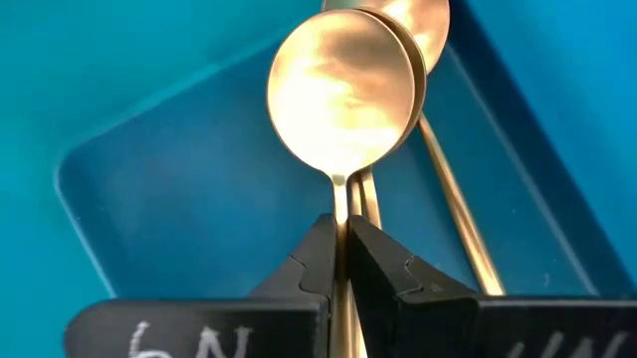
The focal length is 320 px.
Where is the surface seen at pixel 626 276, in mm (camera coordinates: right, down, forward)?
(113, 37, 116)

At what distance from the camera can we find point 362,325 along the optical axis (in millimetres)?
88

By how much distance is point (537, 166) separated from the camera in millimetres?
127

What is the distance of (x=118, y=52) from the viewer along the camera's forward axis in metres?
0.131

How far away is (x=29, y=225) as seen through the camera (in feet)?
0.408

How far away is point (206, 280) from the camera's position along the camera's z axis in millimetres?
127

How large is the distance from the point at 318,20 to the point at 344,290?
8.4 cm

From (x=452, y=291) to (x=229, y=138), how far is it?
101 mm

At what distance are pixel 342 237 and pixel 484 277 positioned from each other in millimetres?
69

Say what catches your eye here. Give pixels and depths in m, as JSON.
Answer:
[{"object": "gold spoon", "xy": [343, 94], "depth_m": 0.104}]

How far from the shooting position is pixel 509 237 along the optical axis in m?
0.133

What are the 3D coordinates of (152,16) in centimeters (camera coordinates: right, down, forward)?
(-6.8, -6.6, 13.3)

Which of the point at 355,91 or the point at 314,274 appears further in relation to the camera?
the point at 355,91

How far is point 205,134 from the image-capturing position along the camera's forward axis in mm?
132

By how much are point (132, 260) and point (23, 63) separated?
0.296 ft

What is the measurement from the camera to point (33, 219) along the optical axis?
125 millimetres

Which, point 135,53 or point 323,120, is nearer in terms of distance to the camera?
point 323,120

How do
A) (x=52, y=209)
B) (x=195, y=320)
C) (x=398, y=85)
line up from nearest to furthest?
1. (x=195, y=320)
2. (x=398, y=85)
3. (x=52, y=209)
